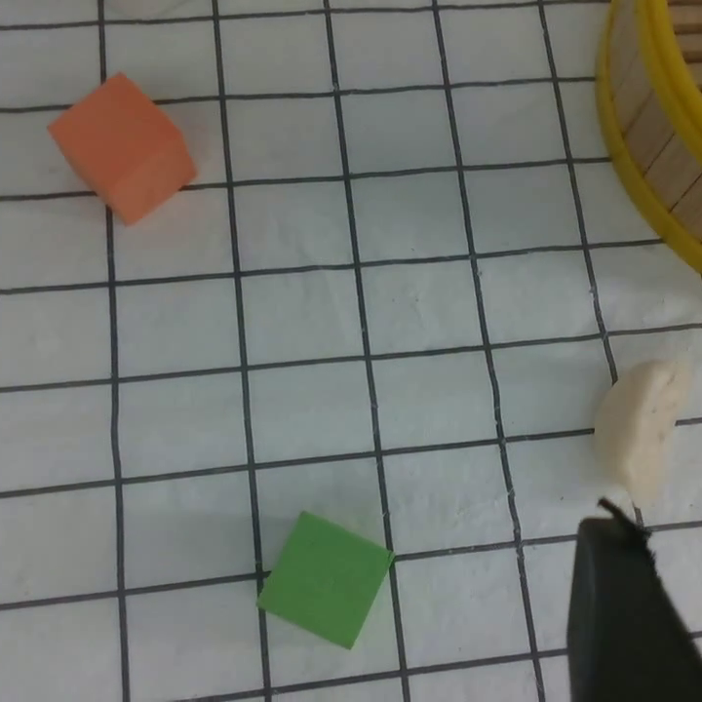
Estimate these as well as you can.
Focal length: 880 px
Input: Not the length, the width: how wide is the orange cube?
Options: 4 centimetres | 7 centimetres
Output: 4 centimetres
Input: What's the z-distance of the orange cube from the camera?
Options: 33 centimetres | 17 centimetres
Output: 33 centimetres
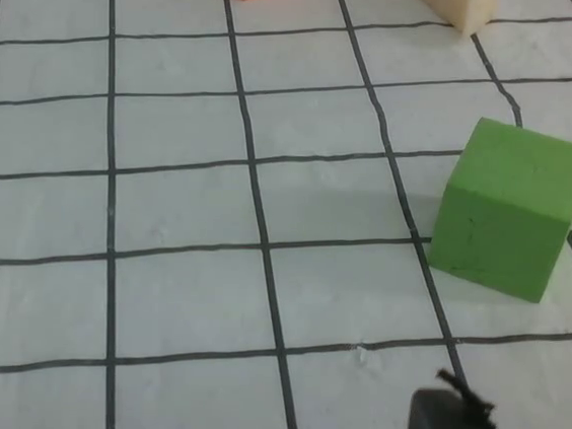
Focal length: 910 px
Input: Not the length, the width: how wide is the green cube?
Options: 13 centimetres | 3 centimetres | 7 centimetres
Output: 3 centimetres
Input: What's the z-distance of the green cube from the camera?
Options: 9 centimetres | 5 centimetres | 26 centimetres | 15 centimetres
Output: 26 centimetres
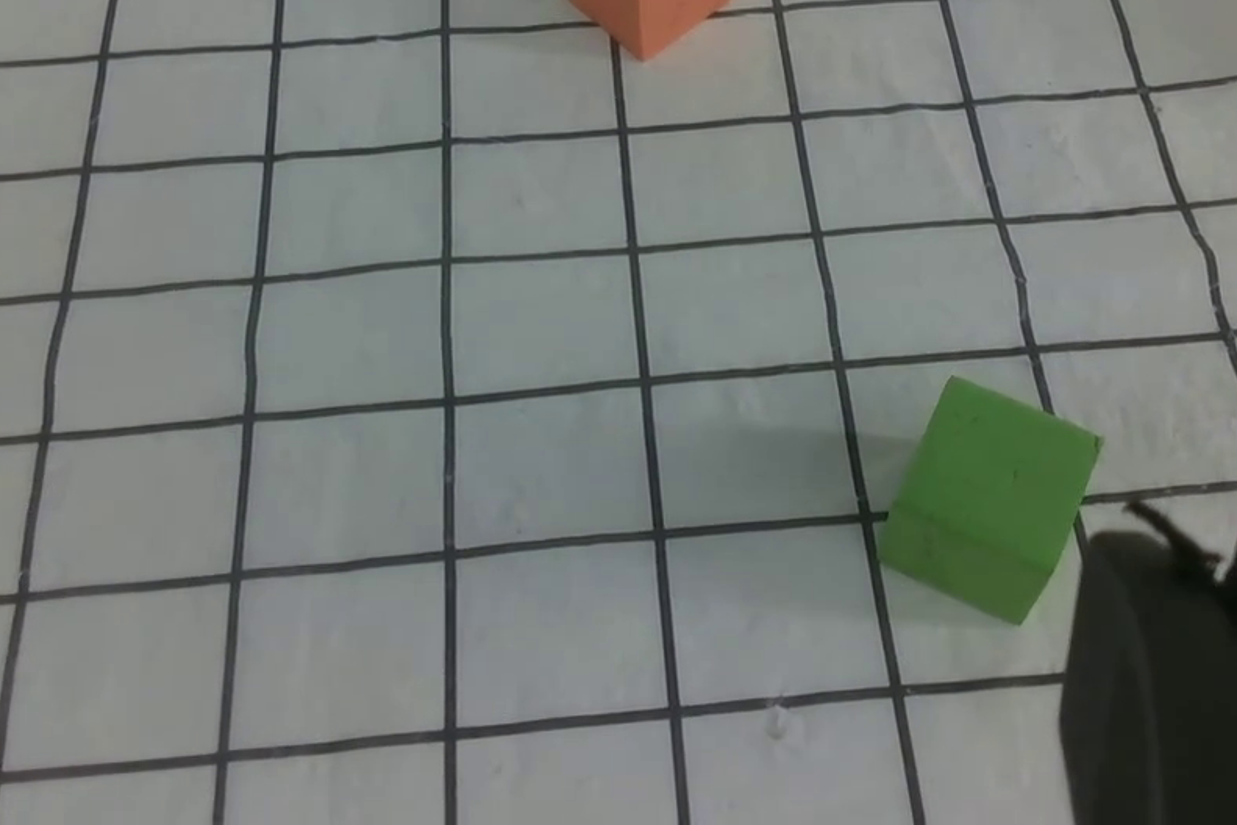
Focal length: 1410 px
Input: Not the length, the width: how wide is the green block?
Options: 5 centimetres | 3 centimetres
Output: 3 centimetres
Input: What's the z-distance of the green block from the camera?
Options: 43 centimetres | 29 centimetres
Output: 29 centimetres
